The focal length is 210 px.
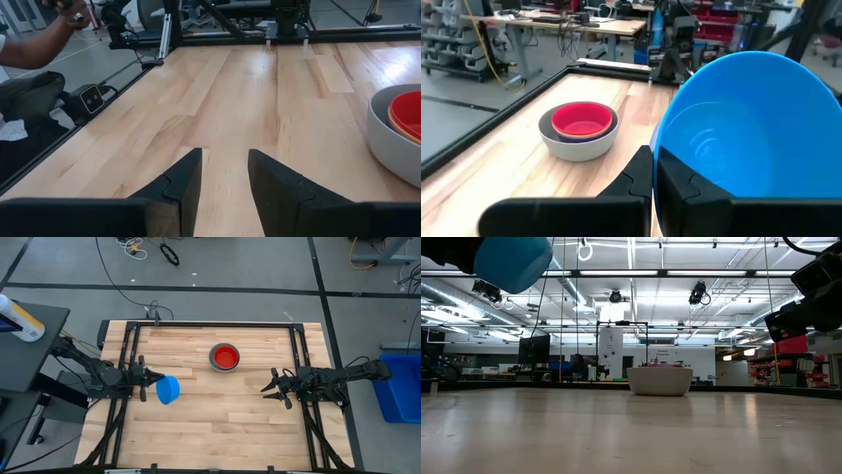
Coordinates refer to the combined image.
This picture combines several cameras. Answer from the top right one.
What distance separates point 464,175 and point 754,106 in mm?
458

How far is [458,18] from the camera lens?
2.702 metres

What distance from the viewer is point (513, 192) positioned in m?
0.352

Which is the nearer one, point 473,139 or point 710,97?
point 710,97

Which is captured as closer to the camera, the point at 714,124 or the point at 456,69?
the point at 714,124

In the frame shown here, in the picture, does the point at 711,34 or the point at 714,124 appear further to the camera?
the point at 711,34

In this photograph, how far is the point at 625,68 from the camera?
872 millimetres

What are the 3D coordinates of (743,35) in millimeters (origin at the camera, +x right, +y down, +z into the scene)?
(2166, -1679, 4147)

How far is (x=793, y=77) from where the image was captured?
12.3 centimetres

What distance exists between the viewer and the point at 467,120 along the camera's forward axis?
2221mm

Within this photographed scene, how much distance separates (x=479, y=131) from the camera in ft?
1.537

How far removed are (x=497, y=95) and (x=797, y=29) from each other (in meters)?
3.090

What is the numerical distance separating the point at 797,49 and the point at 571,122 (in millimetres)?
703

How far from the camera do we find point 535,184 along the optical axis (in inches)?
14.53

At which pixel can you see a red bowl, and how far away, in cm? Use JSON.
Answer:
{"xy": [582, 121], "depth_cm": 49.2}

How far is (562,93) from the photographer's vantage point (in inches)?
26.78

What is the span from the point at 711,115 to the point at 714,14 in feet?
18.639

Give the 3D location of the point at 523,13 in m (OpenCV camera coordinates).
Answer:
(-1.486, -1.448, 2.847)
